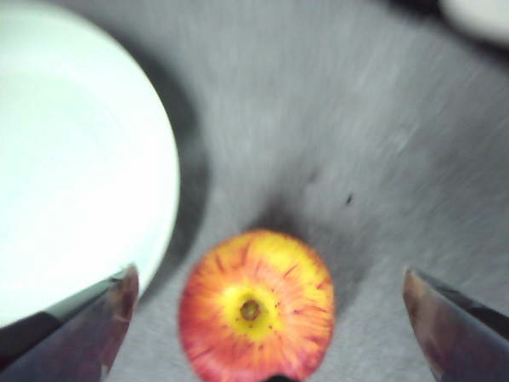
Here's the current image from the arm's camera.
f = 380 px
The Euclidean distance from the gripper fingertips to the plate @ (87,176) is 14.1 cm.
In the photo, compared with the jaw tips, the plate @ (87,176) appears higher.
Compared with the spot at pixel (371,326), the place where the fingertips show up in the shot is higher.
